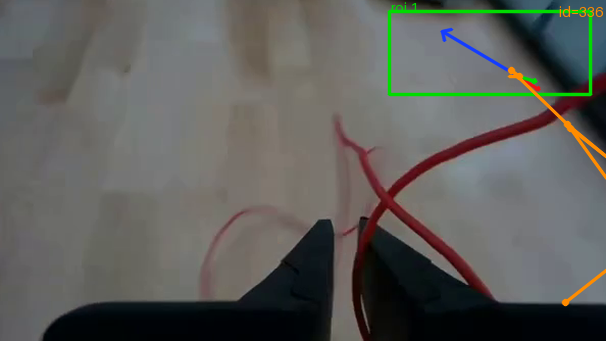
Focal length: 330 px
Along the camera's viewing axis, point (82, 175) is 24.2 cm out.
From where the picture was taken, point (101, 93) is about 29.0 cm away.
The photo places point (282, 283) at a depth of 6.3 cm.
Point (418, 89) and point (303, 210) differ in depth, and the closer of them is point (303, 210).
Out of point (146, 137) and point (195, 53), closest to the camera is point (146, 137).
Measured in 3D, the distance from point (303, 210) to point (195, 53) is 20.3 cm.
